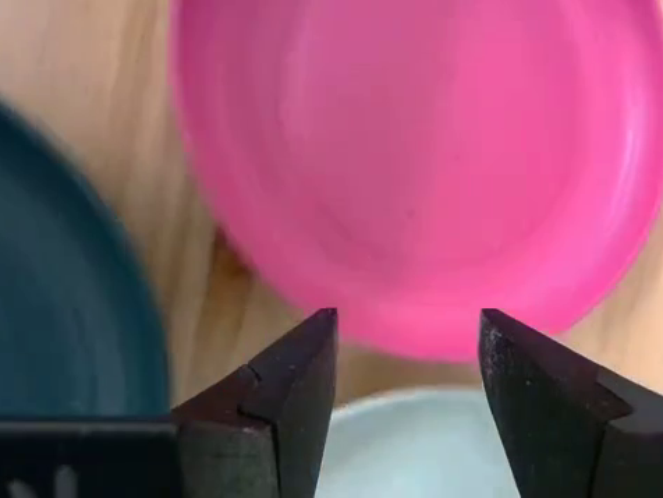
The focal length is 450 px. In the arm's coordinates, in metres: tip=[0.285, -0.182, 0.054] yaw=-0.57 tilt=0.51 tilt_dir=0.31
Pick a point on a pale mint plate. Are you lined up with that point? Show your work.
Pale mint plate: pixel (404, 442)
Spot straight below the gripper: (344, 307)
Error right in the picture ≈ 0.026 m
Error up in the picture ≈ -0.055 m
Picture right, in the arm's axes = (cos(yaw), sin(yaw)) = (cos(-0.57), sin(-0.57)) = (0.842, -0.540)
Picture up, in the arm's axes = (-sin(yaw), cos(yaw)) = (0.540, 0.842)
Move = error right · picture right + error up · picture up = 0.026 · (0.842, -0.540) + (-0.055) · (0.540, 0.842) = (-0.008, -0.060) m
New position = tip + move = (0.285, -0.182) + (-0.008, -0.060) = (0.277, -0.242) m
Length of the move = √((-0.008)² + (-0.060)²) = 0.061 m
Lined up (within 0.02 m)? 0.061 ≥ 0.02, so no
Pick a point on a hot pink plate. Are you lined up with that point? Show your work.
Hot pink plate: pixel (426, 149)
Spot straight below the gripper: (344, 307)
Error right in the picture ≈ 0.034 m
Error up in the picture ≈ 0.062 m
Picture right, in the arm's axes = (cos(yaw), sin(yaw)) = (cos(-0.57), sin(-0.57)) = (0.842, -0.540)
Picture up, in the arm's axes = (-sin(yaw), cos(yaw)) = (0.540, 0.842)
Move = error right · picture right + error up · picture up = 0.034 · (0.842, -0.540) + 0.062 · (0.540, 0.842) = (0.062, 0.034) m
New position = tip + move = (0.285, -0.182) + (0.062, 0.034) = (0.347, -0.148) m
Length of the move = √(0.062² + 0.034²) = 0.071 m
Lined up (within 0.02 m)? 0.071 ≥ 0.02, so no
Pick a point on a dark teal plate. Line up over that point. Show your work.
Dark teal plate: pixel (22, 275)
Spot straight below the gripper: (344, 307)
Error right in the picture ≈ -0.102 m
Error up in the picture ≈ 0.012 m
Picture right, in the arm's axes = (cos(yaw), sin(yaw)) = (cos(-0.57), sin(-0.57)) = (0.842, -0.540)
Picture up, in the arm's axes = (-sin(yaw), cos(yaw)) = (0.540, 0.842)
Move = error right · picture right + error up · picture up = -0.102 · (0.842, -0.540) + 0.012 · (0.540, 0.842) = (-0.079, 0.065) m
New position = tip + move = (0.285, -0.182) + (-0.079, 0.065) = (0.206, -0.117) m
Length of the move = √((-0.079)² + 0.065²) = 0.102 m
Already lined up (within 0.02 m)? 0.102 ≥ 0.02, so no
